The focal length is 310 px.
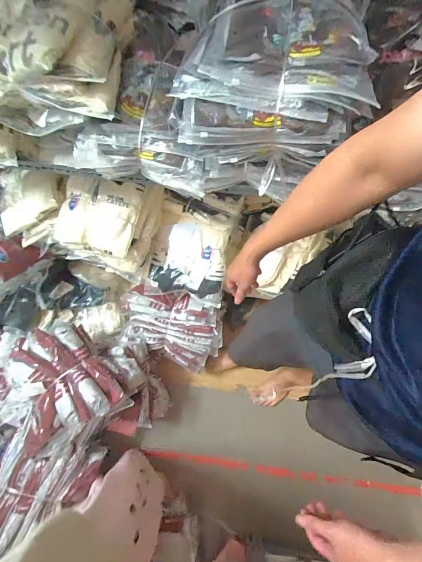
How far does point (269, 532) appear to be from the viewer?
1.04 m

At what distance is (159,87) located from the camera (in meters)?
0.60

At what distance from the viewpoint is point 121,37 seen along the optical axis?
59.1 centimetres

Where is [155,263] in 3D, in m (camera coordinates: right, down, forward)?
(-0.187, -0.060, 1.023)

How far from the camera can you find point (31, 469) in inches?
36.50

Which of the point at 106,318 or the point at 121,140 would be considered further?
the point at 106,318

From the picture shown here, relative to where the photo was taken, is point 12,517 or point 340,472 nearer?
point 12,517

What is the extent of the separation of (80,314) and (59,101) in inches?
33.41

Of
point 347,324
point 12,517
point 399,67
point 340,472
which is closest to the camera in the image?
point 347,324

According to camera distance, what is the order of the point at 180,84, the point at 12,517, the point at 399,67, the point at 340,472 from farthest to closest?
the point at 340,472
the point at 12,517
the point at 399,67
the point at 180,84

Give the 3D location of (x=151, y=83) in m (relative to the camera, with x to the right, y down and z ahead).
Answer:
(-0.118, -0.393, 0.608)

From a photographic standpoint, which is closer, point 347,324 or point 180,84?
point 347,324

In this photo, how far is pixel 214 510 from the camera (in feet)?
3.53

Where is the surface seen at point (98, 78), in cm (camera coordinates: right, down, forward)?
(-19.1, -34.4, 51.9)

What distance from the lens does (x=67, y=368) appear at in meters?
0.92

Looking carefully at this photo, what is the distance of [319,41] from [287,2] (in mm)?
96

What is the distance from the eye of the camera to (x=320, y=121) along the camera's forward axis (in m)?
0.47

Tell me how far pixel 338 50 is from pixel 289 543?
1346 mm

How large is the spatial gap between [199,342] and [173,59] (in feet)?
2.74

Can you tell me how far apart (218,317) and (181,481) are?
60.9cm

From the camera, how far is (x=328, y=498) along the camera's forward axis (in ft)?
3.58

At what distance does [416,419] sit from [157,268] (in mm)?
820

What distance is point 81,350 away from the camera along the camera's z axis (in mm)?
944
